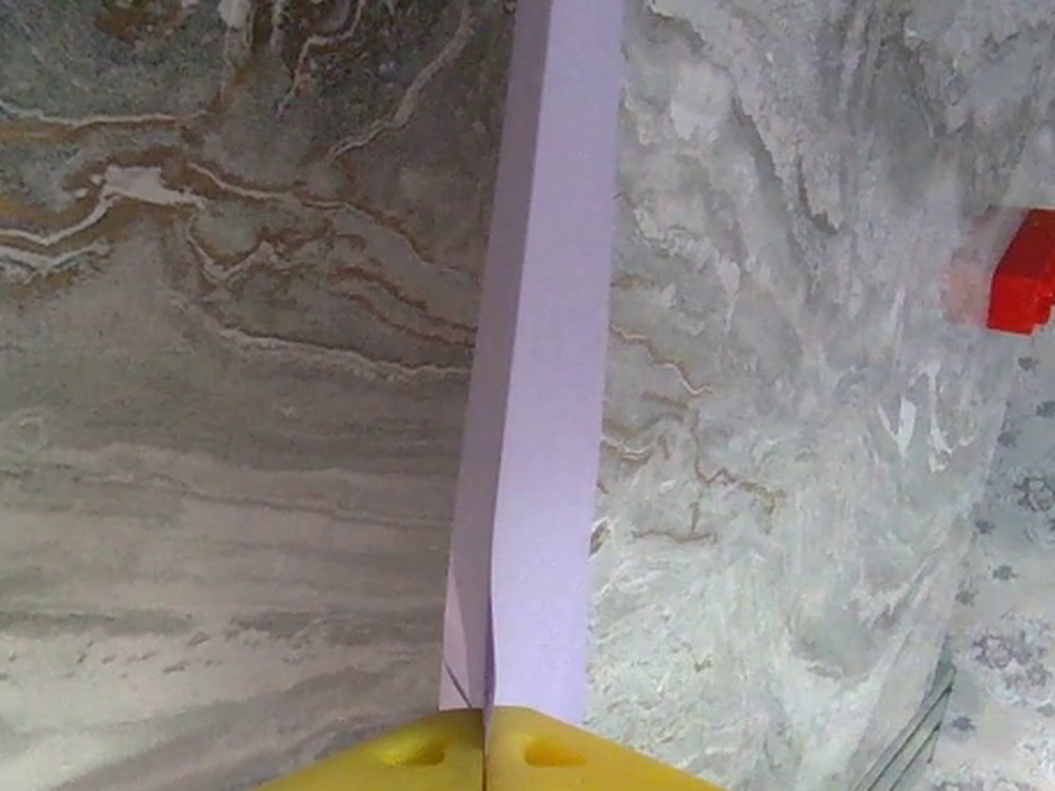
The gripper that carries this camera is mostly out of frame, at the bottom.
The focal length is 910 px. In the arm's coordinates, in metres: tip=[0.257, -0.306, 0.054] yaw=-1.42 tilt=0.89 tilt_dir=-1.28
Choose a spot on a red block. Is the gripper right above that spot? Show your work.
Red block: pixel (1033, 270)
Spot straight below the gripper: (240, 626)
Offset right in the picture: about 0.429 m
Offset up in the picture: about -0.011 m, ignoring height (the point only appears above the landing spot because of the viewpoint)
Picture right, in the arm's axes = (cos(yaw), sin(yaw)) = (cos(-1.42), sin(-1.42)) = (0.150, -0.989)
Picture up, in the arm's axes = (-sin(yaw), cos(yaw)) = (0.989, 0.150)
Move = offset right * picture right + offset up * picture up = 0.429 * (0.150, -0.989) + (-0.011) * (0.989, 0.150) = (0.053, -0.426) m
Goal = tip + move = (0.257, -0.306) + (0.053, -0.426) = (0.310, -0.732) m
Distance to move = sqrt(0.053^2 + (-0.426)^2) = 0.429 m
Lined up (within 0.02 m)? 0.429 >= 0.02, so no
